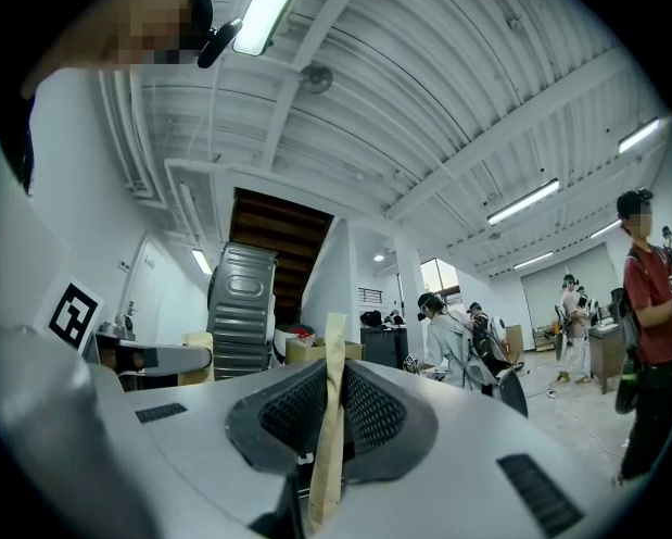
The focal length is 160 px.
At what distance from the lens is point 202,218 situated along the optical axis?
79.28 inches

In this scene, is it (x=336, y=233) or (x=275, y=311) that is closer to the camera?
(x=336, y=233)

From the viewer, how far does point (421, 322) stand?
177.2cm

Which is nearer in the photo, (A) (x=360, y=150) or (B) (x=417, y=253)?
(A) (x=360, y=150)

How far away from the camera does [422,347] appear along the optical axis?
1.668 metres

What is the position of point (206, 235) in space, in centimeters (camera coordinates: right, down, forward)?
(-210.8, -57.8, 227.5)

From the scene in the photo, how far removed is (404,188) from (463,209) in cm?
108.9

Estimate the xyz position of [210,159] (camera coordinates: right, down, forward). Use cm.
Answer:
(-116.5, -103.5, 115.4)

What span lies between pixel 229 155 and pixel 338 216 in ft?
4.603

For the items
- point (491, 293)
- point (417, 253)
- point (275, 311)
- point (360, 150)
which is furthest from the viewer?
point (491, 293)

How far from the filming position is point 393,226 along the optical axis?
7.221 ft

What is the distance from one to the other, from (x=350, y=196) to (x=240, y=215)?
4.471ft

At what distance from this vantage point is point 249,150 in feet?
4.447

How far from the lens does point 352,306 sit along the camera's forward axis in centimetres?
165.6

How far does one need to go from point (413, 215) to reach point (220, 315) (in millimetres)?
2648

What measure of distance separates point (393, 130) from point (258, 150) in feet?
4.281

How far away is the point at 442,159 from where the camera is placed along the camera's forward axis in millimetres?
1421

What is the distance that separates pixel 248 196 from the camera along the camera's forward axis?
170.8 centimetres

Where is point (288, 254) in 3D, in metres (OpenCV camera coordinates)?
(-0.708, -0.219, 2.384)

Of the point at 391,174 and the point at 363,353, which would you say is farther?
the point at 391,174

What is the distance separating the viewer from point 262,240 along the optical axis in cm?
210.0

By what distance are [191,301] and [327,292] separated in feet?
10.704

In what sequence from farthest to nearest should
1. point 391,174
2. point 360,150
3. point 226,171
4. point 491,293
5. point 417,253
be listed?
1. point 491,293
2. point 417,253
3. point 391,174
4. point 360,150
5. point 226,171
